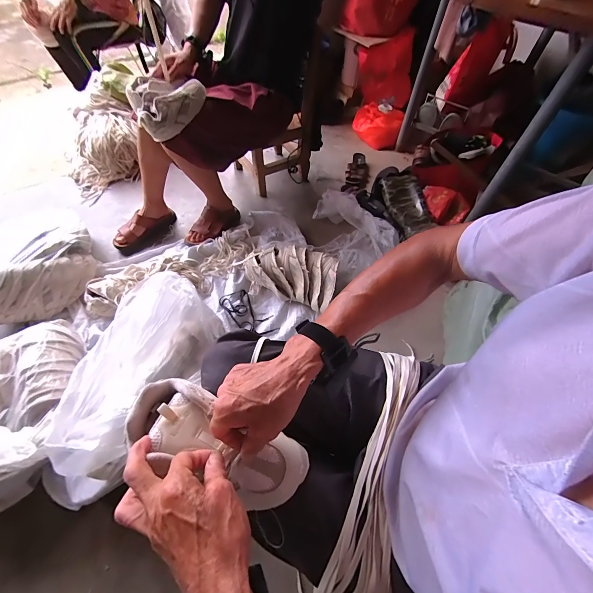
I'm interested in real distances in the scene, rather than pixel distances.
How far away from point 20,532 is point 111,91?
65.07 inches

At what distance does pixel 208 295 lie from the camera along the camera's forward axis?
3.597 feet

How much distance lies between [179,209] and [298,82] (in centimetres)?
72.6

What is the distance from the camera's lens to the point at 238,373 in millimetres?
350

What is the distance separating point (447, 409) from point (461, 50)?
6.272ft

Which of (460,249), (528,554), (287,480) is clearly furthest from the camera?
(287,480)

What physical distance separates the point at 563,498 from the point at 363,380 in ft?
0.911

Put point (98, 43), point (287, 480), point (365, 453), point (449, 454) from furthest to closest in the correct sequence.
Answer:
point (98, 43) → point (365, 453) → point (287, 480) → point (449, 454)

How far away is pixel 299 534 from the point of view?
361mm

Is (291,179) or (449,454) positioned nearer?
(449,454)

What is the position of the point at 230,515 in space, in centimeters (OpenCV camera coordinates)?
(-5.6, 18.7, 25.7)

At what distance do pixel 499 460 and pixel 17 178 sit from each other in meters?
2.227

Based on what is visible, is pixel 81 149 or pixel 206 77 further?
pixel 81 149

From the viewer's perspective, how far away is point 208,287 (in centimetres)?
111.1

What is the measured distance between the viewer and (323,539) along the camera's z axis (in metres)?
0.358

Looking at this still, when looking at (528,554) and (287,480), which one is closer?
(528,554)

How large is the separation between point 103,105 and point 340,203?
118.2 centimetres

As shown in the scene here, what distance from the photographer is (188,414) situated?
36.3cm

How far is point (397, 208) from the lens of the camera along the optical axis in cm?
131.5

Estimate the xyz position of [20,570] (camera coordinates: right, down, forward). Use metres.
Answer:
(-0.623, 0.619, 0.680)

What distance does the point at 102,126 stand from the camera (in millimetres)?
1371

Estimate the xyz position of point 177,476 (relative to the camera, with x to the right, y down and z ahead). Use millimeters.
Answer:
(-107, 162, 271)

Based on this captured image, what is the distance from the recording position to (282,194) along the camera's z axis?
4.576 feet
